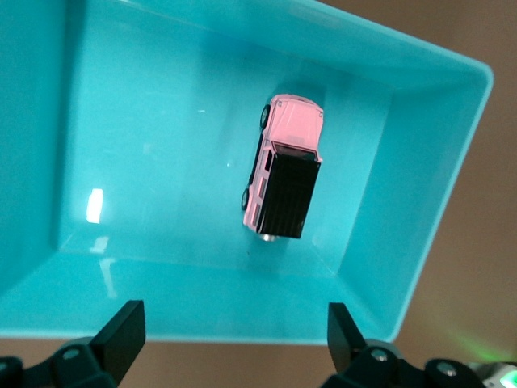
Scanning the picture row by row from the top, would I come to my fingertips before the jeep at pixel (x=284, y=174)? no
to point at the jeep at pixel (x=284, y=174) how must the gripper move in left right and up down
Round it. right by 3 cm / up by 7 cm
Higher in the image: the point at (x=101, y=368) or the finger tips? the finger tips
